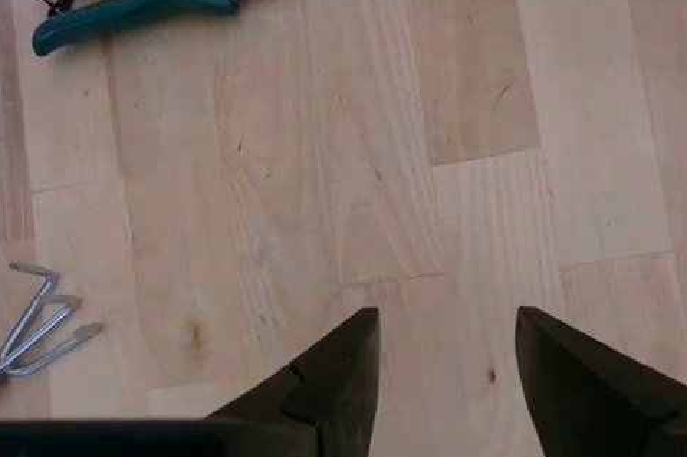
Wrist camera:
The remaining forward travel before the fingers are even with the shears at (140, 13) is 14 centimeters.
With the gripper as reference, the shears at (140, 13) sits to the left.
